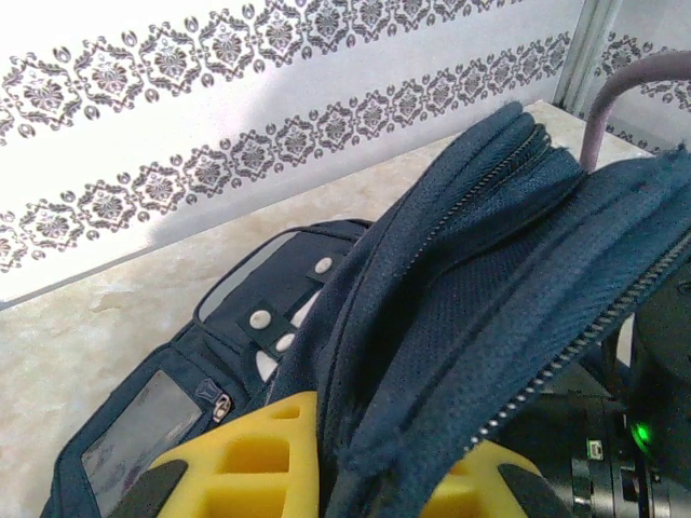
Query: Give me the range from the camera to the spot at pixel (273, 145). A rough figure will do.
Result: 54 centimetres.
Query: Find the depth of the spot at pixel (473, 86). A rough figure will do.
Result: 65 centimetres.
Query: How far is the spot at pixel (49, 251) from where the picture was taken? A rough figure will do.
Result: 48 centimetres.
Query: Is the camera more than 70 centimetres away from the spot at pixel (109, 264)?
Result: No.
